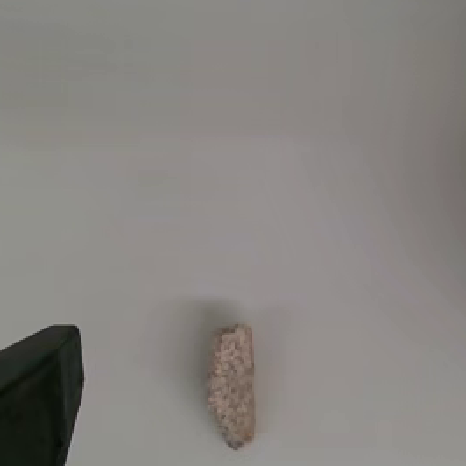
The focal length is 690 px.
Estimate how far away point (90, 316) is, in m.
0.395
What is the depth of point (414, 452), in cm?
41.1
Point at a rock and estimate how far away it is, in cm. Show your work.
Pixel: (233, 345)
Opposite edges: (232, 326), (232, 447)
Size in the image = 447 - 326 = 121 px
Real size ≈ 6.8 cm
Depth = focal length × real size / size in the image = 690 × 6.8 / 121 = 38.8 cm
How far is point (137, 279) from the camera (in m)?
0.404
